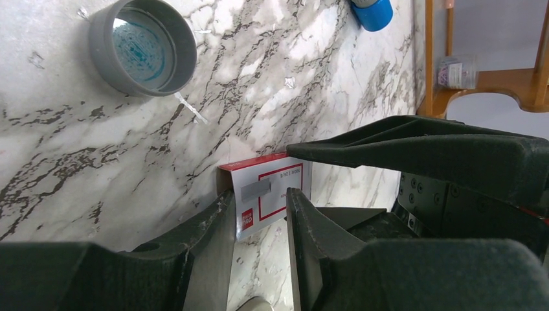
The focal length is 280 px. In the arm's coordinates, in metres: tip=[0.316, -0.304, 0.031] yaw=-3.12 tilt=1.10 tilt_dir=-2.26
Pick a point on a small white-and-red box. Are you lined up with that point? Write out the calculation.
Small white-and-red box: at (259, 177)
Going straight down, the gripper lands at: (254, 192)
Offset right in the picture ≈ 0.004 m
Offset up in the picture ≈ 0.007 m
Picture right, in the arm's axes = (cos(yaw), sin(yaw)) = (cos(-3.12), sin(-3.12)) = (-1.000, -0.022)
Picture up, in the arm's axes = (-sin(yaw), cos(yaw)) = (0.022, -1.000)
Move = offset right × picture right + offset up × picture up = 0.004 × (-1.000, -0.022) + 0.007 × (0.022, -1.000) = (-0.004, -0.007) m
New position = tip + move = (0.316, -0.304) + (-0.004, -0.007) = (0.312, -0.311) m
Distance to move = √((-0.004)² + (-0.007)²) = 0.008 m
Lined up (within 0.02 m)? 0.008 < 0.02, so yes
